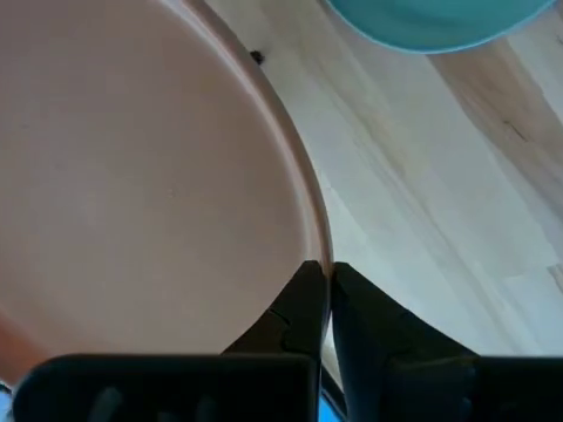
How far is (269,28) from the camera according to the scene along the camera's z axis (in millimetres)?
326

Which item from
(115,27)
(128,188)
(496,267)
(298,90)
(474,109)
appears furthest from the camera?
(298,90)

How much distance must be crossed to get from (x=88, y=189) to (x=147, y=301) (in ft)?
0.17

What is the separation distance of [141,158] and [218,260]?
0.04m

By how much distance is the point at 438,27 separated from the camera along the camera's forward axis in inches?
9.37

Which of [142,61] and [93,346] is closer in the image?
[142,61]

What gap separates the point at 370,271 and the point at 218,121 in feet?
0.98

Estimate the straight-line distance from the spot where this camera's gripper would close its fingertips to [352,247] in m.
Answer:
0.28

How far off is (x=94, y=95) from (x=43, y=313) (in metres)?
0.11

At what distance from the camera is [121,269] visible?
0.16m

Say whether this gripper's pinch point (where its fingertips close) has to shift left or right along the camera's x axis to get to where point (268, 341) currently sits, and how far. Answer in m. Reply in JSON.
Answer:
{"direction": "left", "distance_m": 0.017}

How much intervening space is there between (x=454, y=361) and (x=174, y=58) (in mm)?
103

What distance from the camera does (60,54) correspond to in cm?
12.2

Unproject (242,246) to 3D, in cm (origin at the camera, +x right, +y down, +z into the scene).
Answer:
(-1.3, 1.2, 12.9)

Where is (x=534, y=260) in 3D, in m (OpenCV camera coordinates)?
(0.186, 0.037, 0.270)

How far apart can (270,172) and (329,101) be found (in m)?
0.23

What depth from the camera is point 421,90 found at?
26.9 cm

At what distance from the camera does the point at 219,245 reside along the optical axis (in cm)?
13.3

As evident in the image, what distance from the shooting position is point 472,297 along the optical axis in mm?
317

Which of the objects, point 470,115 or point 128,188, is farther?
point 470,115

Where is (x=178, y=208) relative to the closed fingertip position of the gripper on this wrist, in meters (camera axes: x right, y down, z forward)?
(-0.050, -0.021, 0.026)

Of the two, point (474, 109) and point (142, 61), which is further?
point (474, 109)

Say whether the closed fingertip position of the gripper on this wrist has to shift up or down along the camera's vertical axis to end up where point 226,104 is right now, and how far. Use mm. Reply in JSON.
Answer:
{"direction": "up", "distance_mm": 50}

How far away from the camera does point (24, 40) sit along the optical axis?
0.12 meters

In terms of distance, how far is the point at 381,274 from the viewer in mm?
368

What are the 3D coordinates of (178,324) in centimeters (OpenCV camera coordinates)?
(-4.2, 4.6, 15.6)

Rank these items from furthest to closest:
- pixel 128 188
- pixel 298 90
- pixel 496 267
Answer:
pixel 298 90 → pixel 496 267 → pixel 128 188
